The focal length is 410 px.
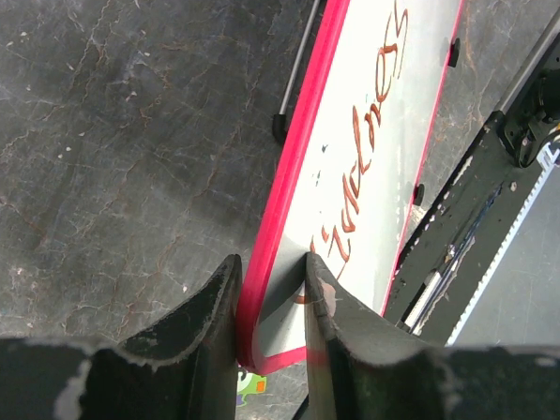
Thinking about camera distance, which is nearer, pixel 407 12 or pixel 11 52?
pixel 407 12

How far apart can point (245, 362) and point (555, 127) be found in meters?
0.577

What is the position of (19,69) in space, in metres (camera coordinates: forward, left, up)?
(0.261, 0.170, 0.091)

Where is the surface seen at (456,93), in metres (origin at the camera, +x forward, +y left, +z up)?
(0.454, -0.197, 0.131)

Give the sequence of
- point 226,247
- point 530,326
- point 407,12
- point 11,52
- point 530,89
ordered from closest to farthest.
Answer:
point 407,12 → point 11,52 → point 226,247 → point 530,89 → point 530,326

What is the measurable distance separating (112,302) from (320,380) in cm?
24.3

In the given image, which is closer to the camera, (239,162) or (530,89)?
(239,162)

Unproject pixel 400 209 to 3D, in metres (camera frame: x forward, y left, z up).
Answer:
(0.350, -0.103, 0.000)

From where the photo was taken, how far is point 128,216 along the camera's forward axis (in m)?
0.296

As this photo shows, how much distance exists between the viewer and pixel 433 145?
1.442 feet

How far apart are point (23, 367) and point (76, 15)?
308mm

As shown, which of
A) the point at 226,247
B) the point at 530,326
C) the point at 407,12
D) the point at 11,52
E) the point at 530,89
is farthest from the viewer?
the point at 530,326

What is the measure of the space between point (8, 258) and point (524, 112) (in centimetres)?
55.4

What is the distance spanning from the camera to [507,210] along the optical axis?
50.1cm

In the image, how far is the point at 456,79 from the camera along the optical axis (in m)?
0.453

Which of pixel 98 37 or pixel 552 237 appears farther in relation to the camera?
pixel 552 237

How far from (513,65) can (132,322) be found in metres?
0.519

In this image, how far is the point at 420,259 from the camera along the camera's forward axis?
437 millimetres

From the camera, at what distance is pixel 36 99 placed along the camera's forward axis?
0.266m

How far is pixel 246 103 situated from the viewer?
0.336 m

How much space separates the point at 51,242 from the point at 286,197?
8.80 inches

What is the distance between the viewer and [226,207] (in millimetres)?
331

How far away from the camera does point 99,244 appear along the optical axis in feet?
0.944
